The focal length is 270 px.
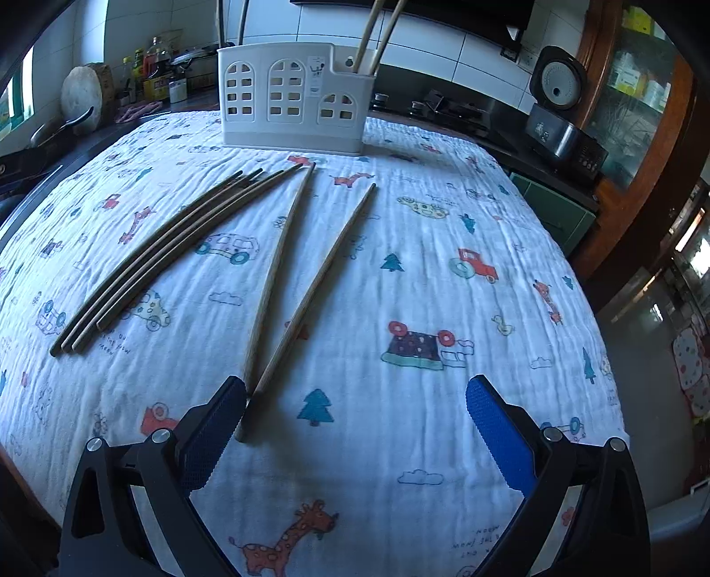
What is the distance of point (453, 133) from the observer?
20.06 inches

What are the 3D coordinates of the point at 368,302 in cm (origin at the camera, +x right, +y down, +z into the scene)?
(0.9, 0.0, 16.6)

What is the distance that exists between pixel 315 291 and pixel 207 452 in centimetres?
11.2

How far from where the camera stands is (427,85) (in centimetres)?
82.7

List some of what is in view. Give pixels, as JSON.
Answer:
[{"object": "rice cooker", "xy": [559, 111]}]

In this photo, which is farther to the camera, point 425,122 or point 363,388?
point 425,122

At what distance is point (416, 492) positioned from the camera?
10.2 centimetres

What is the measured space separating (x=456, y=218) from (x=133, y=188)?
35.9 centimetres

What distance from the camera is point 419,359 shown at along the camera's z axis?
0.147m

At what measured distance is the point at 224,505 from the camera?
0.085 meters

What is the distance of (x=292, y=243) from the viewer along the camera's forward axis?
188 mm

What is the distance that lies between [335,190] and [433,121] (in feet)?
1.920

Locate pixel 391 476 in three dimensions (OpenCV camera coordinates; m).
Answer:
(0.017, 0.079, 0.106)

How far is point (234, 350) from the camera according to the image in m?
0.133

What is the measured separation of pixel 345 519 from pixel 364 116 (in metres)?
0.362

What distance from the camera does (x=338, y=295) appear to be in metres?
0.166

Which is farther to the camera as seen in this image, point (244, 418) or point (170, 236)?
point (170, 236)

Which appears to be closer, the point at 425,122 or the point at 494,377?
the point at 494,377
